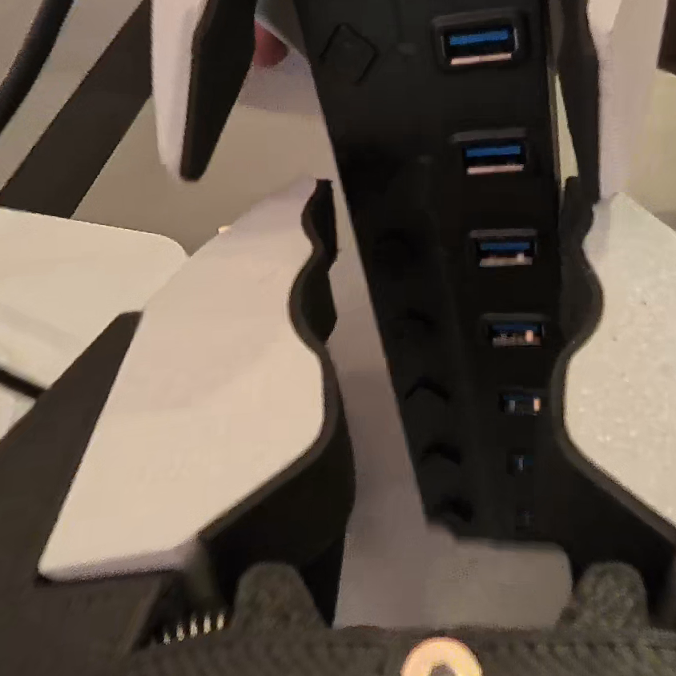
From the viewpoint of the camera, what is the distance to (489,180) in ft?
0.400

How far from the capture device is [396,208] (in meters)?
0.132

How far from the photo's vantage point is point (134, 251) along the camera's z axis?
0.334 meters

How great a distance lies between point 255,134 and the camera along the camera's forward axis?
14.11 inches

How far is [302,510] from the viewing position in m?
0.076

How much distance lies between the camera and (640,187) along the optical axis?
11.74 inches

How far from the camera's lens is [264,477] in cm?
7.3

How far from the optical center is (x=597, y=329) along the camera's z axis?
8.3 centimetres

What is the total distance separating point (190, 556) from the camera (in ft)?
0.226
